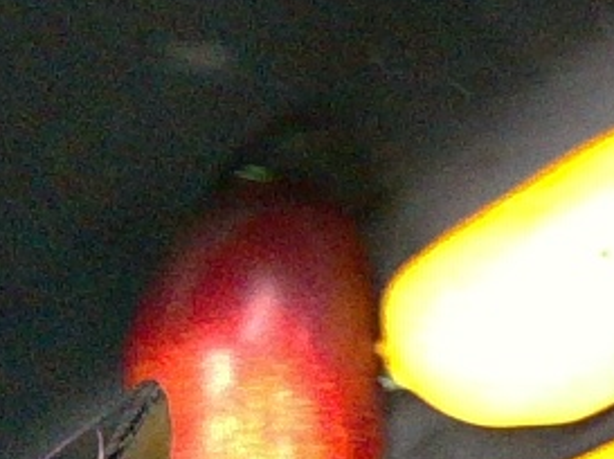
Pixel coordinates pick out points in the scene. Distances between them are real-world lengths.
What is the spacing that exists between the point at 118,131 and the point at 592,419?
0.167 metres

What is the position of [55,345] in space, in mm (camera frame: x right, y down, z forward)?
(-74, 35, 287)

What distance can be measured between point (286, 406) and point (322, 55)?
4.47 inches

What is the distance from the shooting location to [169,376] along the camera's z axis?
0.227 meters

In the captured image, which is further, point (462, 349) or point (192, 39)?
point (192, 39)

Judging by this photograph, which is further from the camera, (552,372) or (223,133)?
(223,133)

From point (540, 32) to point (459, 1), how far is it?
2.7cm

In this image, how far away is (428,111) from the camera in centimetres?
27.0

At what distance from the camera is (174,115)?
0.937ft

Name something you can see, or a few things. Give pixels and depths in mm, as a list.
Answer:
- red-orange mango (262,435): 216 mm

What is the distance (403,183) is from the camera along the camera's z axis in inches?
10.59

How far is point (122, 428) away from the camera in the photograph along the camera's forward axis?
93mm

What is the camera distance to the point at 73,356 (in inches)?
11.23

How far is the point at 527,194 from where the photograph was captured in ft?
0.731

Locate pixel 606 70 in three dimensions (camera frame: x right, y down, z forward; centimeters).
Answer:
(9.0, -4.8, 26.0)

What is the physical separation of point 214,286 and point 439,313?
5.7 cm

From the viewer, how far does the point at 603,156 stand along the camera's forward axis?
21.8 centimetres

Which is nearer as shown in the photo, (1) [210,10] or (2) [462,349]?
(2) [462,349]
